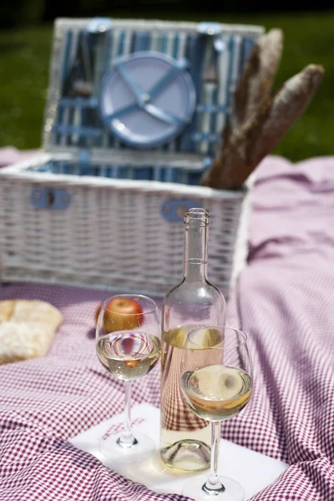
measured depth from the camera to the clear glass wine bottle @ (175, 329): 122 cm
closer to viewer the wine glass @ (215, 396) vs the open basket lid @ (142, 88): the wine glass
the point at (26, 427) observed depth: 134 cm
